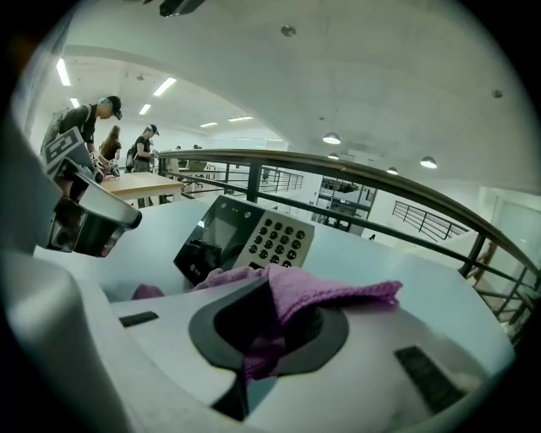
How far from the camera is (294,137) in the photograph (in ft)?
13.976

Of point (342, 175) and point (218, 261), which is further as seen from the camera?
point (342, 175)

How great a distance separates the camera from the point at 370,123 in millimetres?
2748

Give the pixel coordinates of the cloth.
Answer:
(330, 292)

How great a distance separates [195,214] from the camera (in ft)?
1.206

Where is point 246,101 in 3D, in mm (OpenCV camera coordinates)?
(-494, -2315, 2077)

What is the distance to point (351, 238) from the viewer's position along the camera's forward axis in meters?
0.394

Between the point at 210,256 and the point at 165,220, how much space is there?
263 millimetres

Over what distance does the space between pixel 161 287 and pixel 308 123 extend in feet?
16.210

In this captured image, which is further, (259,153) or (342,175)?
(259,153)

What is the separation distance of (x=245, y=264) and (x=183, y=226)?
0.823 ft

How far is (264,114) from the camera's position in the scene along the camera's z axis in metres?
2.646

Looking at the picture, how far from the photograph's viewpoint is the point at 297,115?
10.874 feet

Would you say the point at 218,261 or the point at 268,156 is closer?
the point at 218,261

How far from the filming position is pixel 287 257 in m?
0.127

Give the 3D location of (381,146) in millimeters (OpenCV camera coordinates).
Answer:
(4074, -2491, 3481)

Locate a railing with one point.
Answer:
[355, 182]

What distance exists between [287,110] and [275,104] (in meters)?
0.534

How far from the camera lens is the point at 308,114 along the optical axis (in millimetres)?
3255
